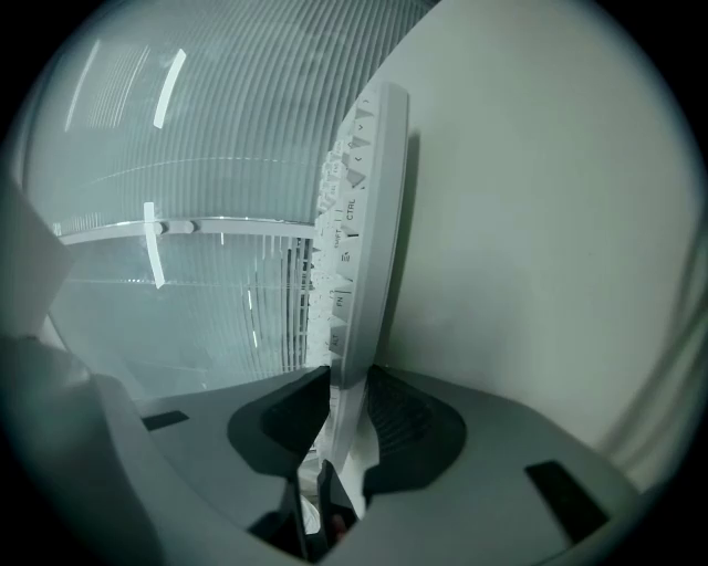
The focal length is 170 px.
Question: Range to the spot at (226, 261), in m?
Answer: 0.341 metres.

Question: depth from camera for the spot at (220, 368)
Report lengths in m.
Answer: 0.442 metres.

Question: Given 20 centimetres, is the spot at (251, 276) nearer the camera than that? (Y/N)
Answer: N.

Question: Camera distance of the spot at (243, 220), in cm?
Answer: 31.2 centimetres.

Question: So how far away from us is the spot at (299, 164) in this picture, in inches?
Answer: 12.2 inches.

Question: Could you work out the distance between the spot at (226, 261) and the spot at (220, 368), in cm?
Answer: 39.1 centimetres.

